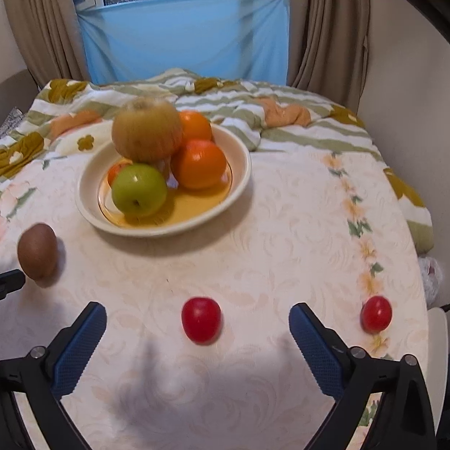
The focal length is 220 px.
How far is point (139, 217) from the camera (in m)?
0.224
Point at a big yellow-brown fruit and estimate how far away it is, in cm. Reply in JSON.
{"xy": [146, 129], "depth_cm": 16.9}
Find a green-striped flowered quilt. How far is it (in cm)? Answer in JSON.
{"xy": [304, 101], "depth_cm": 75.4}
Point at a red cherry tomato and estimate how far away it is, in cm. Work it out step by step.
Position in the image: (200, 319)
Opposite edges: (181, 321), (223, 321)
Size in the image = 223 - 181 = 42 px
Actual size ≈ 3.1 cm
Depth = focal length × actual size / size in the image = 220 × 3.1 / 42 = 16.2 cm
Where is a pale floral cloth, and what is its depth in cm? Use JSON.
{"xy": [268, 249], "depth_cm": 20.2}
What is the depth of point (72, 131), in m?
0.688
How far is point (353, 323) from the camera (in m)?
0.154
